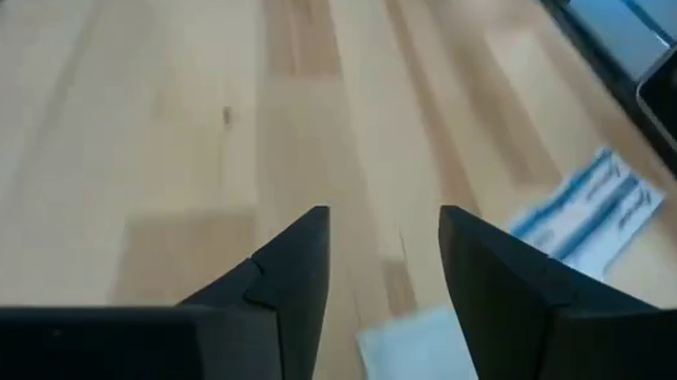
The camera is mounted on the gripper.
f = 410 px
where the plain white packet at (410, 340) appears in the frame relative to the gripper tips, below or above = below
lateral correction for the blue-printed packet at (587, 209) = right
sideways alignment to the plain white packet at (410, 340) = right 10 mm
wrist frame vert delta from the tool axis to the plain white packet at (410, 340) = down 48 mm
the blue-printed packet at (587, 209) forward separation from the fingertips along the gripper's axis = 60 mm
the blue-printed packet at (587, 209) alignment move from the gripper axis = right 91 mm, down 25 mm
